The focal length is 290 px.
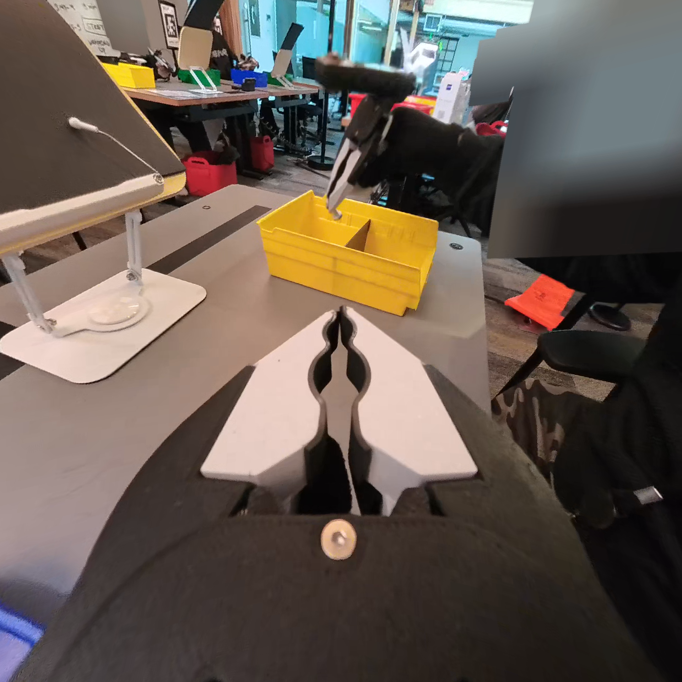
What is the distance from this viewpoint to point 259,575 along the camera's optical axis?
0.045 metres

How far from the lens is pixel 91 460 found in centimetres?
28.6

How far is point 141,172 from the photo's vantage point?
1.194 feet

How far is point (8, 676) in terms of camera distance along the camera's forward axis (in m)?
0.187

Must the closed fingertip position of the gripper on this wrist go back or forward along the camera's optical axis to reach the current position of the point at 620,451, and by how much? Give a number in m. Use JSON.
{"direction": "forward", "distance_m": 0.096}

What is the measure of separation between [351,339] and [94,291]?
534 mm

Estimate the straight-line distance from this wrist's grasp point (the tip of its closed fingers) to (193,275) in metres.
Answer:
0.473

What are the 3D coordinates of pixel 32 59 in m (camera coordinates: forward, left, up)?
(0.315, 0.339, 0.310)

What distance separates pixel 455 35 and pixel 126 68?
566.3 centimetres

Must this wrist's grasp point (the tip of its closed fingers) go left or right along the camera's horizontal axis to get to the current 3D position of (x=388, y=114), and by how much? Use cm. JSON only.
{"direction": "right", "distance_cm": 6.1}

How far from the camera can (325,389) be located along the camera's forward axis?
1.234ft

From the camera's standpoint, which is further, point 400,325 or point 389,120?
point 400,325

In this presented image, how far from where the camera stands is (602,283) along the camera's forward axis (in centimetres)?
37.1

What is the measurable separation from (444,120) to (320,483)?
195.6cm

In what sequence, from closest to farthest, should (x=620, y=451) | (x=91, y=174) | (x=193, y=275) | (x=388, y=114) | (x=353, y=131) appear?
(x=620, y=451) < (x=91, y=174) < (x=388, y=114) < (x=353, y=131) < (x=193, y=275)

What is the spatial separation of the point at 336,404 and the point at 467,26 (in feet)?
23.883

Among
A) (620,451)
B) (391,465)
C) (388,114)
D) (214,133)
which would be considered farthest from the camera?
(214,133)

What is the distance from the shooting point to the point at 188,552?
4.8cm

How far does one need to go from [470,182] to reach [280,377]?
17.25 inches

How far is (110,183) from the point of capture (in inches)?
13.06

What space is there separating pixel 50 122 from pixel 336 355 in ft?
1.361

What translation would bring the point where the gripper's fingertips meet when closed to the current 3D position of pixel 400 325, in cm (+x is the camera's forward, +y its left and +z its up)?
(33.5, -10.0, 1.1)

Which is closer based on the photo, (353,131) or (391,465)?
(391,465)

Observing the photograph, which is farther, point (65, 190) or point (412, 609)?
point (65, 190)

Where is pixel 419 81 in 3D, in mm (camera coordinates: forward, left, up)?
(2815, -771, 2553)

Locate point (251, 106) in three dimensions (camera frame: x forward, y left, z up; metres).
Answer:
(2.491, 0.778, 2.046)

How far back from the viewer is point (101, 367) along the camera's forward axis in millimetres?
359
